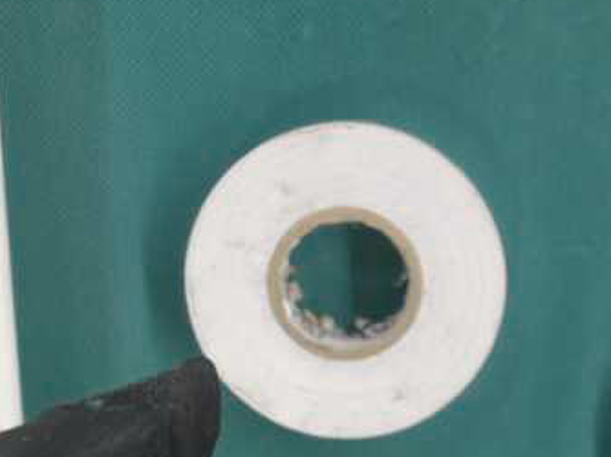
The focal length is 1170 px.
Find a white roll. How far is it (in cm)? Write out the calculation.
Location: (322, 381)
Edges: (185, 280), (505, 280)
Size in pixels = 505 - 185 = 320 px
Real size ≈ 7.6 cm
Depth = focal length · real size / size in pixels = 1170 · 7.6 / 320 = 27.8 cm
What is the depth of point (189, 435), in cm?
15.0
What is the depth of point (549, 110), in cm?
28.9
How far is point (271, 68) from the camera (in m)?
0.286
